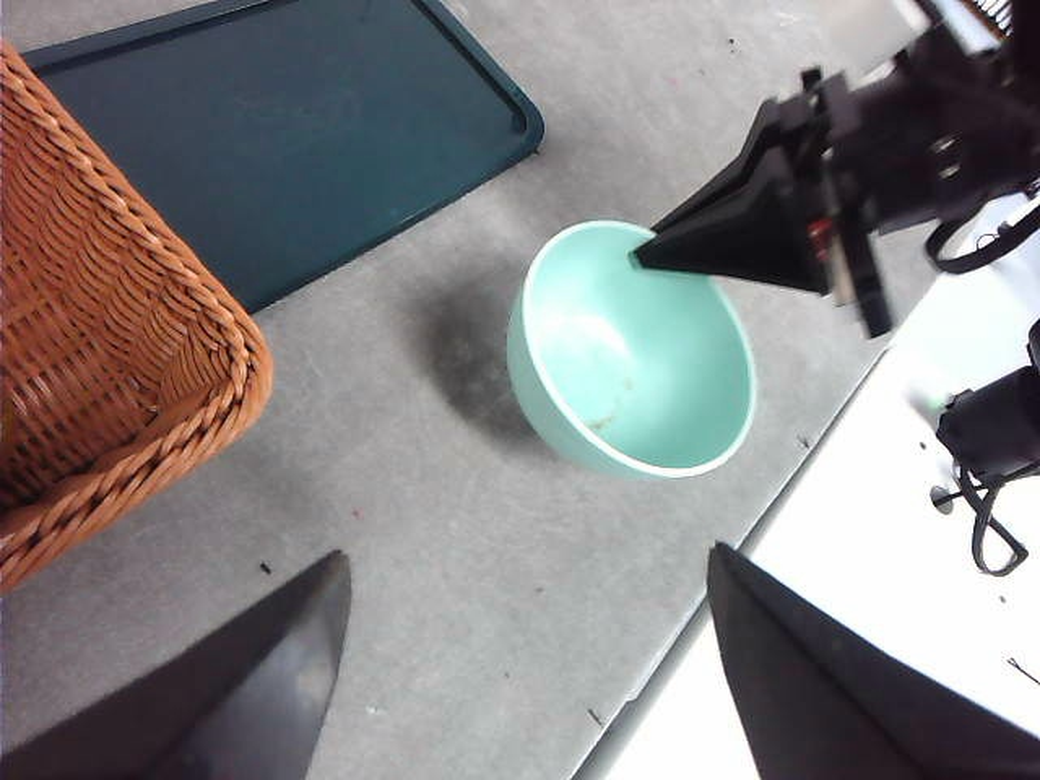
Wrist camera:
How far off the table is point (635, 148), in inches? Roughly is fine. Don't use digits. Zero inches
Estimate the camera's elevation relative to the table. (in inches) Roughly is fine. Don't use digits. Thirteen inches
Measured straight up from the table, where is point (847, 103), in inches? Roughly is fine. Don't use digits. Seven inches
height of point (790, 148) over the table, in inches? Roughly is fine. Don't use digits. Six inches
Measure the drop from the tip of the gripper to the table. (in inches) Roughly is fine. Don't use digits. Eight inches
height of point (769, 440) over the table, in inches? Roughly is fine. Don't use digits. Zero inches
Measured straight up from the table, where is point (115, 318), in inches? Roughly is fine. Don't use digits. One inch
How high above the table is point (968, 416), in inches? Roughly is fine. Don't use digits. One inch
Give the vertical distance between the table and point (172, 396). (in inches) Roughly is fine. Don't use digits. One inch
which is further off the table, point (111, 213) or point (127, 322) Point (111, 213)
